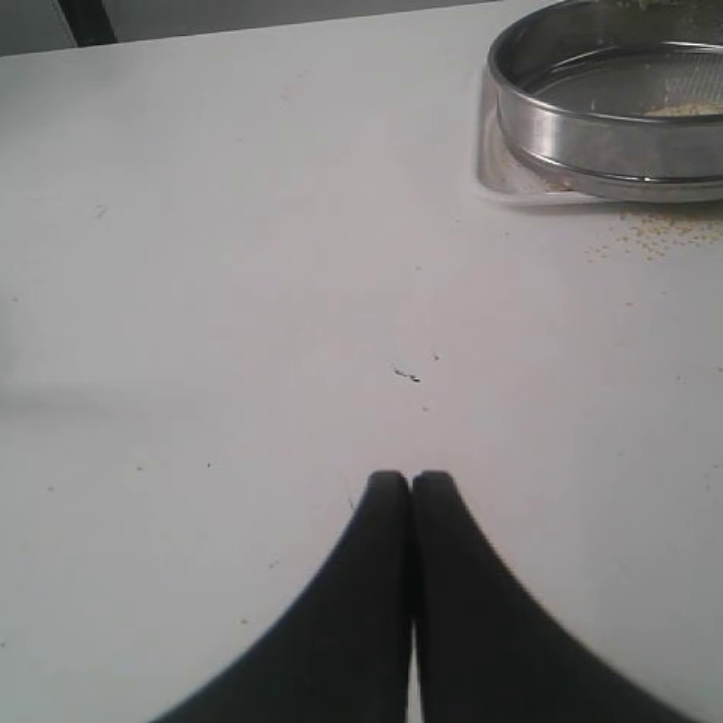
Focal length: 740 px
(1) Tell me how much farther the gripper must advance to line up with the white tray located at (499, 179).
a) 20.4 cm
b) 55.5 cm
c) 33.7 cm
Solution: c
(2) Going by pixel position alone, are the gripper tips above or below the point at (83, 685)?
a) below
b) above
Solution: b
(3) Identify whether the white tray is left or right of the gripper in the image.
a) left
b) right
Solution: b
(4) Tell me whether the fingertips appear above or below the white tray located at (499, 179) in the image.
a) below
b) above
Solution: a
